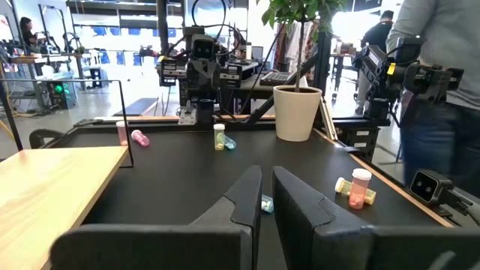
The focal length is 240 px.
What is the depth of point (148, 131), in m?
0.71
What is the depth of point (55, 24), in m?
4.32
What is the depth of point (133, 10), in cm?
435.8
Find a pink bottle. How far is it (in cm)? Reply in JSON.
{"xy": [139, 137], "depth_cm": 61.6}
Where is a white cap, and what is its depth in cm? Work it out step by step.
Pixel: (362, 175)
Edges: (352, 174), (371, 174)
Size in the image = 371 - 352 = 19 px
Actual size: about 2.9 cm
Depth = focal length * actual size / size in the image = 240 * 2.9 / 19 = 36.6 cm
